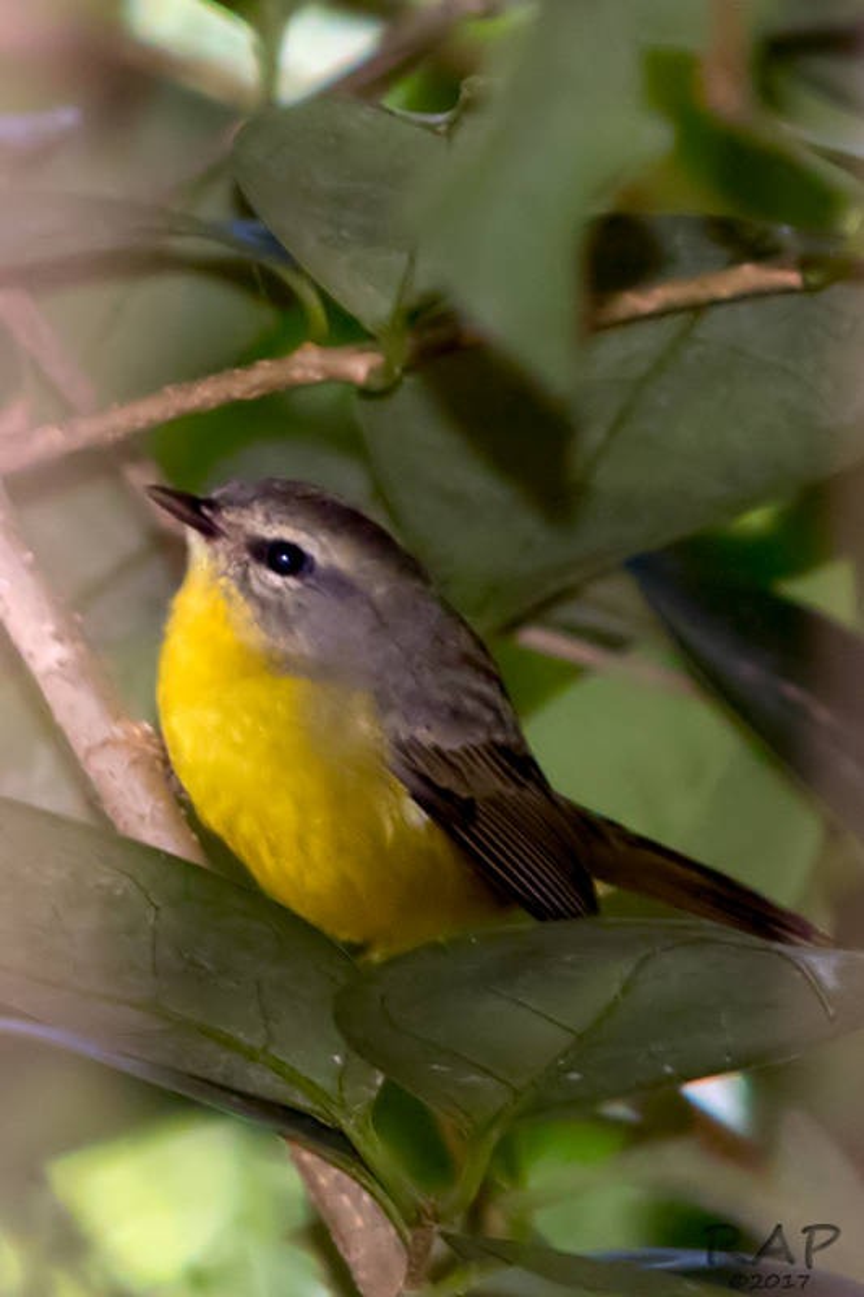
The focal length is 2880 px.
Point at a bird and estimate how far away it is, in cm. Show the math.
Position in the image: (376, 741)
Endpoints: (148, 488), (824, 941)
Span in pixels = sqrt((824 - 148)^2 + (941 - 488)^2) = 814 px
Actual span: about 12.0 cm
Distance from the camera = focal length * actual span / span in pixels = 2880 * 12.0 / 814 = 42.5 cm
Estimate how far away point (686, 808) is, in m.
0.40
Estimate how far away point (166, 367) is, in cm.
40.3
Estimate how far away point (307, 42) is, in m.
0.45
